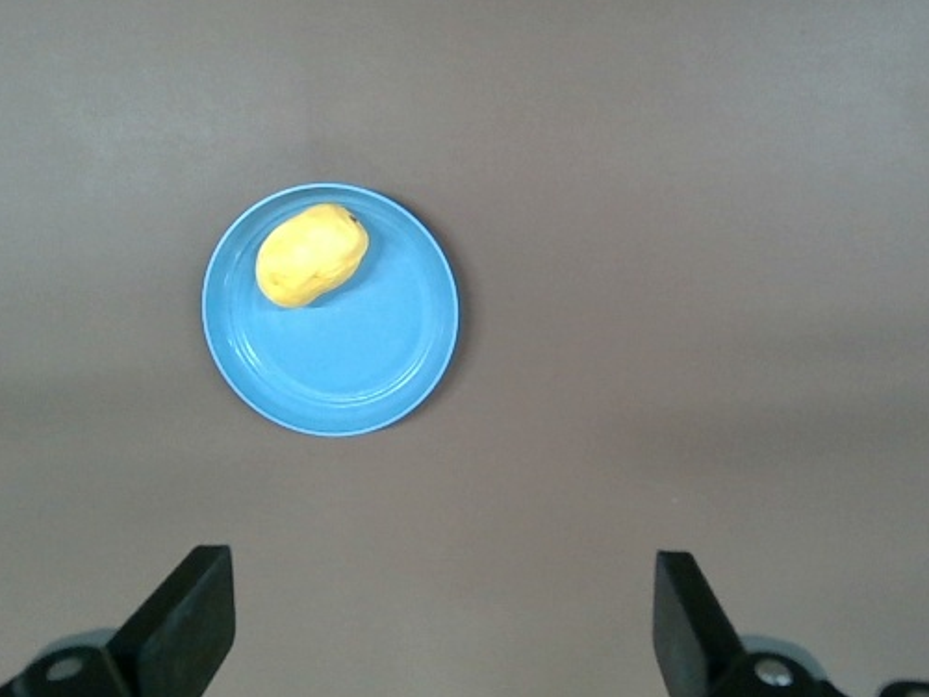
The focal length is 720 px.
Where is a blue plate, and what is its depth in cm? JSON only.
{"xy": [338, 366], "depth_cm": 57.8}
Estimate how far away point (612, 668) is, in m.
0.615
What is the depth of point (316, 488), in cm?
59.7
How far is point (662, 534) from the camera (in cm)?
59.7
